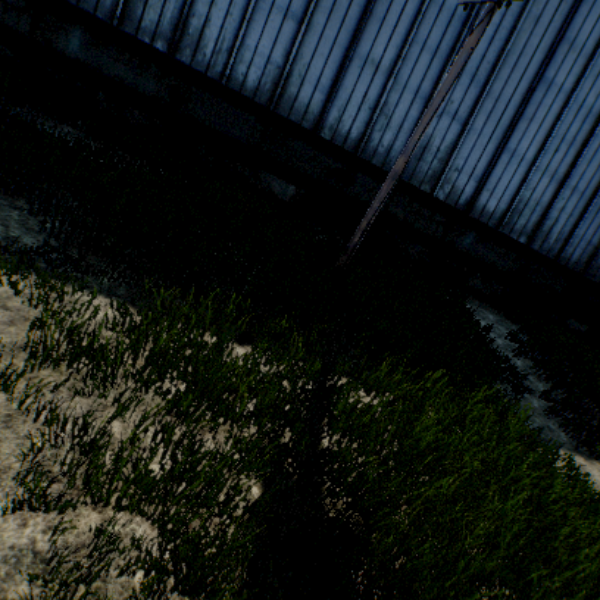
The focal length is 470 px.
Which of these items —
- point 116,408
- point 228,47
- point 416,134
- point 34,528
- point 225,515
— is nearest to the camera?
point 34,528

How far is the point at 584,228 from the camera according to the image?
17520mm

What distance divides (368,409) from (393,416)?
0.43 meters

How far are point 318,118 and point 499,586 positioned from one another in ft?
40.9

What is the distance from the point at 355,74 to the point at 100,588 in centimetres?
1406

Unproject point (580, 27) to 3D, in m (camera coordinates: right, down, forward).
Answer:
(8.50, -8.21, 15.32)

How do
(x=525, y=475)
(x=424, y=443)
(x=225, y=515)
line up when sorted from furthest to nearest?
(x=525, y=475), (x=424, y=443), (x=225, y=515)

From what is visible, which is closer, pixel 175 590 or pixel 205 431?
pixel 175 590

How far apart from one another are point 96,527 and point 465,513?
384 cm

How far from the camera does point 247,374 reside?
588 centimetres

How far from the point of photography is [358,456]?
17.4 feet

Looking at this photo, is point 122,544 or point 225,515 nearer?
point 122,544

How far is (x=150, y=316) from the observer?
5349 mm

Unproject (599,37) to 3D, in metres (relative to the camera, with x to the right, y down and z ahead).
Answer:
(9.24, -8.03, 15.58)

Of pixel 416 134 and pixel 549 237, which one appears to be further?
pixel 549 237

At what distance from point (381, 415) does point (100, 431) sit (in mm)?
3764

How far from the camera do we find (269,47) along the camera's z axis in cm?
1322

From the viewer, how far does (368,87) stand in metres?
14.2

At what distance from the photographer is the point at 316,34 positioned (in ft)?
44.1

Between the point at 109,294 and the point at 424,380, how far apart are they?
5.07 m

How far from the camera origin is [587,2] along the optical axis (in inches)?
597

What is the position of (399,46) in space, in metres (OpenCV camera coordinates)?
(2.79, -7.12, 14.09)

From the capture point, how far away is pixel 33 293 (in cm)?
507
